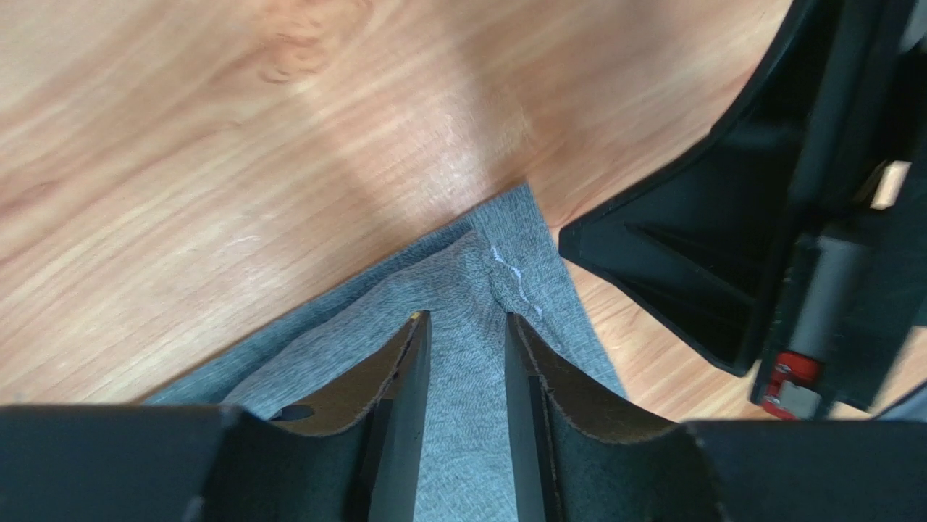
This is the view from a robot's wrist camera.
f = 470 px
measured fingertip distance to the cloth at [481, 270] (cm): 5.6
